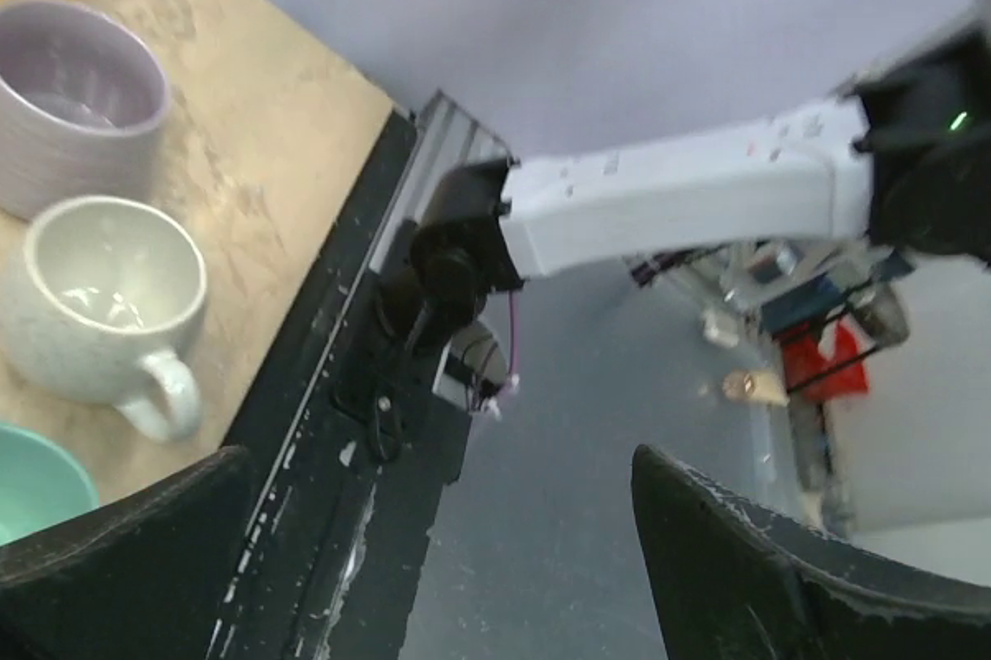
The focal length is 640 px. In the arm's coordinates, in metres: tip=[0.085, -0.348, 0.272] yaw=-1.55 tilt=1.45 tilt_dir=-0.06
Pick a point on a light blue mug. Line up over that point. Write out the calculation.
Light blue mug: at (12, 483)
Where the gripper would land: (163, 634)
Error right in the image ~ -0.086 m
Error up in the image ~ 0.051 m
Image right, in the arm's axes = (cos(yaw), sin(yaw)) = (cos(-1.55), sin(-1.55)) = (0.021, -1.000)
Image up, in the arm's axes = (-sin(yaw), cos(yaw)) = (1.000, 0.021)
Move = error right * image right + error up * image up = -0.086 * (0.021, -1.000) + 0.051 * (1.000, 0.021) = (0.049, 0.087) m
Target = tip + move = (0.085, -0.348) + (0.049, 0.087) = (0.134, -0.261) m
Length of the move = sqrt(0.049**2 + 0.087**2) = 0.100 m
Lined up before the move (within 0.02 m)? 0.100 >= 0.02, so no
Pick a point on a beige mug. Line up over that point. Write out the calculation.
Beige mug: at (102, 285)
Where the gripper would land: (163, 634)
Error right in the image ~ -0.082 m
Error up in the image ~ 0.173 m
Image right, in the arm's axes = (cos(yaw), sin(yaw)) = (cos(-1.55), sin(-1.55)) = (0.021, -1.000)
Image up, in the arm's axes = (-sin(yaw), cos(yaw)) = (1.000, 0.021)
Move = error right * image right + error up * image up = -0.082 * (0.021, -1.000) + 0.173 * (1.000, 0.021) = (0.171, 0.086) m
Target = tip + move = (0.085, -0.348) + (0.171, 0.086) = (0.256, -0.262) m
Length of the move = sqrt(0.171**2 + 0.086**2) = 0.191 m
Lined up before the move (within 0.02 m)? 0.191 >= 0.02, so no
